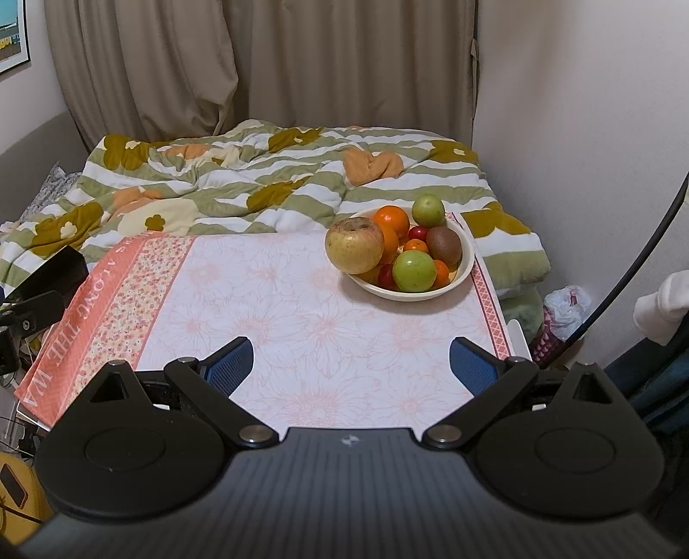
3D dist pixel (457, 160) to pixel (330, 316) (cm):
94
3D dist pixel (500, 130) to pixel (194, 266) (cm):
118
3D dist pixel (458, 161) to pixel (238, 122) (cm):
106
